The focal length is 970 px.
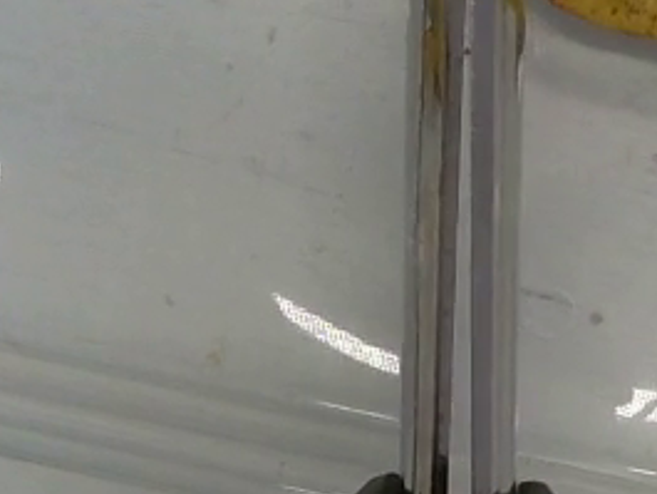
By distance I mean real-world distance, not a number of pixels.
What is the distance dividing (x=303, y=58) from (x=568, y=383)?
8.5cm

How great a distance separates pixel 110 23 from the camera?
0.205m

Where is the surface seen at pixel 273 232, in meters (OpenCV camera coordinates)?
(-0.010, -0.003, 0.207)

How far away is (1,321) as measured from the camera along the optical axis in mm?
222

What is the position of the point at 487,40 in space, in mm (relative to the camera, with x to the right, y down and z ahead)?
(23, -29, 143)

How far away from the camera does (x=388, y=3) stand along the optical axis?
194 millimetres

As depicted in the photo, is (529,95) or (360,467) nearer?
(529,95)

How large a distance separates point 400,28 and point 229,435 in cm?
9.4

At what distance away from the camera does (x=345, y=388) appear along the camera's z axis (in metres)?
0.211

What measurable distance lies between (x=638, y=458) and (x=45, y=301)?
13.2cm

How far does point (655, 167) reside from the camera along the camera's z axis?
0.190 m

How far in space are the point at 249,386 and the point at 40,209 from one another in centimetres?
5.5

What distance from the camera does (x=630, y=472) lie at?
203 millimetres

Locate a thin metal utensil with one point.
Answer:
[449, 160]

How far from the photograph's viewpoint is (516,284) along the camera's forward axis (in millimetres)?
199

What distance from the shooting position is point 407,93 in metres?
0.196
